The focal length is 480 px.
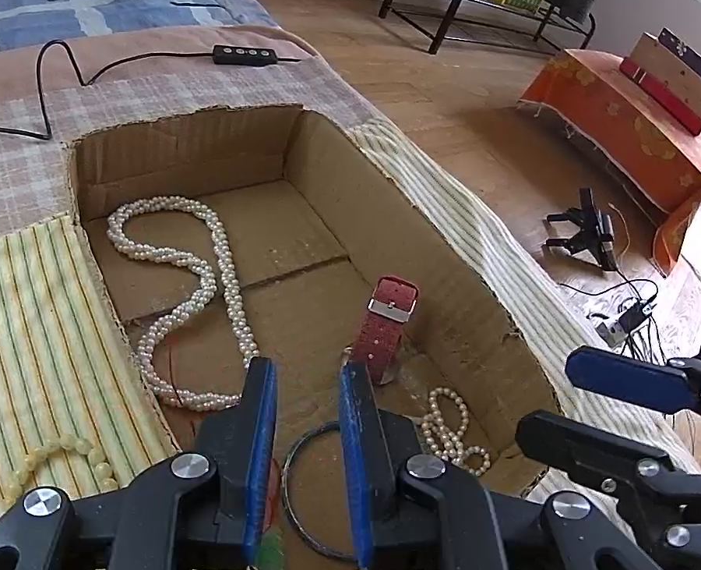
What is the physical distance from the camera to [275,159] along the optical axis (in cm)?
32.4

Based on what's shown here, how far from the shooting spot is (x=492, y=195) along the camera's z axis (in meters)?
1.109

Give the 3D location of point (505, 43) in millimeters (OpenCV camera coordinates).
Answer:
(824, -1221, 2165)

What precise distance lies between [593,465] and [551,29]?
3.287 meters

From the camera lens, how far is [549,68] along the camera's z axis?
55.10 inches

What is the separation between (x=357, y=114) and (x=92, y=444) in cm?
37.5

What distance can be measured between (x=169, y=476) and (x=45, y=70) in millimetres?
425

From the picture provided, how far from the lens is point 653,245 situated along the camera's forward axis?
50.28 inches

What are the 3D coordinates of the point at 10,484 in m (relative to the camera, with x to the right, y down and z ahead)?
(-0.145, 0.091, 0.158)

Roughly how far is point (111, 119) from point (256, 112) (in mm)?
138

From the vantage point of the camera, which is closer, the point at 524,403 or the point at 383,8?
the point at 524,403

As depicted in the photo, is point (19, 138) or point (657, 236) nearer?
point (19, 138)

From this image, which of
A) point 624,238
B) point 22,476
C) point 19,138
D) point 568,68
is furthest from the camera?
point 568,68

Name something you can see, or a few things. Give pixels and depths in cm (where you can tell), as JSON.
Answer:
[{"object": "red watch", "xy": [385, 328], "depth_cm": 22.0}, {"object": "long twisted pearl necklace", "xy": [206, 286]}, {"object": "shallow cardboard box", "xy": [461, 274], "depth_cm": 26.1}, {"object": "pale bead bracelet", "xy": [54, 462]}, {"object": "thin metal bangle", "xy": [303, 493]}, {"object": "small pearl strand", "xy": [445, 431]}]

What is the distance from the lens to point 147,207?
0.269 metres

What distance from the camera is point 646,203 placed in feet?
4.585

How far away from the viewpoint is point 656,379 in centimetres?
16.0

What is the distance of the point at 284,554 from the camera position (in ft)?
0.612
